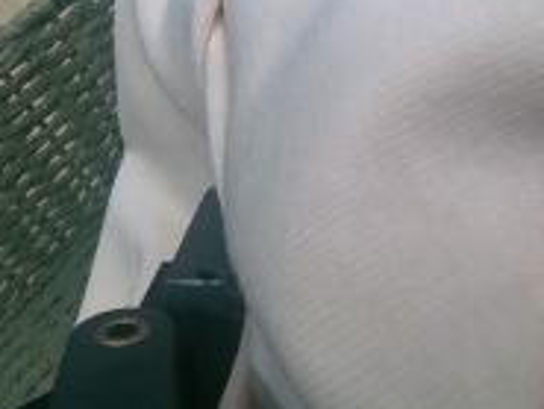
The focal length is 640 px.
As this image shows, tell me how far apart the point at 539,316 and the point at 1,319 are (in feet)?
0.95

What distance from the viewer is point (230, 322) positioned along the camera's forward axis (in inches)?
3.39

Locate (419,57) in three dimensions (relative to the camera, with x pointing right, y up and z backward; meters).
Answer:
(0.014, 0.014, -0.058)

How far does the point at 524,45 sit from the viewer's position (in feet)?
0.19

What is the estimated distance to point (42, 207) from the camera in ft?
0.95

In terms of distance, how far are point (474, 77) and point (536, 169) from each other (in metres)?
0.01

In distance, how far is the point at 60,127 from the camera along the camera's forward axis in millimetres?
272

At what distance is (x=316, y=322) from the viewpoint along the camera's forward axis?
0.06 metres

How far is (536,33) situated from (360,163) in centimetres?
2.0

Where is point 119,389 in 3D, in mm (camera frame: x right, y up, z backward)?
(-16, -19, -68)

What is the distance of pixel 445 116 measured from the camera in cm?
5.8

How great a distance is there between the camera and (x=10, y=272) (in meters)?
0.29

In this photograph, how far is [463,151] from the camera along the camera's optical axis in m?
0.06

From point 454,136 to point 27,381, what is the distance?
27.5cm

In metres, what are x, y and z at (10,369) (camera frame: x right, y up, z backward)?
(-0.115, -0.073, -0.294)

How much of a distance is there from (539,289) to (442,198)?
13 mm

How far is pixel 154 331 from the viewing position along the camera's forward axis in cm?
7.7
